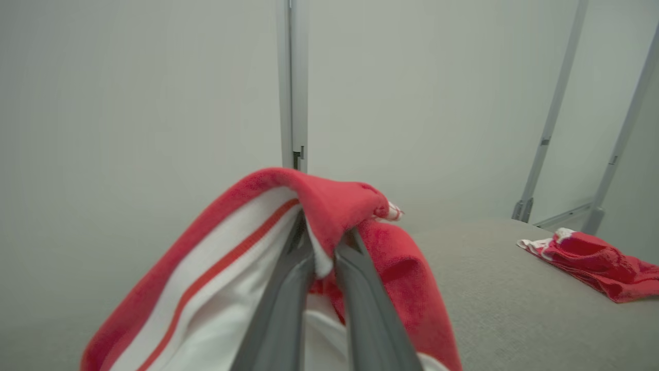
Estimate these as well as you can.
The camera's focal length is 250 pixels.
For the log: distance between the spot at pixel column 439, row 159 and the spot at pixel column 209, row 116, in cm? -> roughly 69.7 cm
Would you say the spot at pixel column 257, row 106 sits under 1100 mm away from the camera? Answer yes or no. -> yes
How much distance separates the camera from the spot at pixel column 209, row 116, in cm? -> The camera is 54.8 cm from the spot at pixel column 209, row 116.
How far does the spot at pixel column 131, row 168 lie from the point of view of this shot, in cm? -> 52.2 cm.
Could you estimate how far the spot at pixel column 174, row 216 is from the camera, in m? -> Close to 0.591 m.
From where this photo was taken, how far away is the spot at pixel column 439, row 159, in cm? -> Approximately 84.0 cm.
